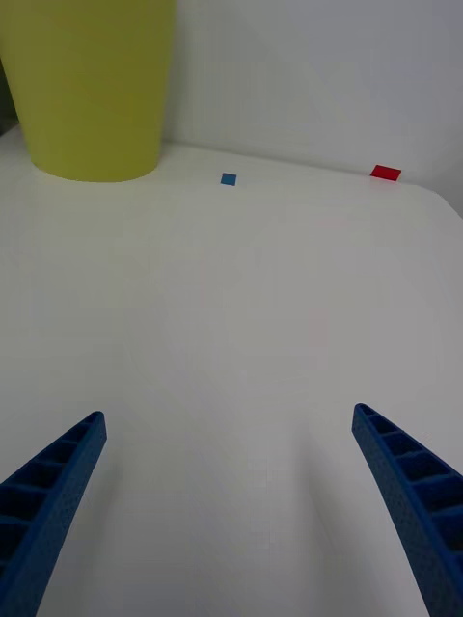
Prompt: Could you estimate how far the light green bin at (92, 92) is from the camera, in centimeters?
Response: 37.0

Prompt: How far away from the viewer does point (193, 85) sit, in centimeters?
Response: 52.3

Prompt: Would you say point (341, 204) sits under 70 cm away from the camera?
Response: yes

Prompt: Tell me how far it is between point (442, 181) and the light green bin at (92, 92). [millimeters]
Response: 535

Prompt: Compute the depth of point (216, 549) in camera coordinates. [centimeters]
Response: 17.1

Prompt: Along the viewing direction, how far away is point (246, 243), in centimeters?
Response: 38.3

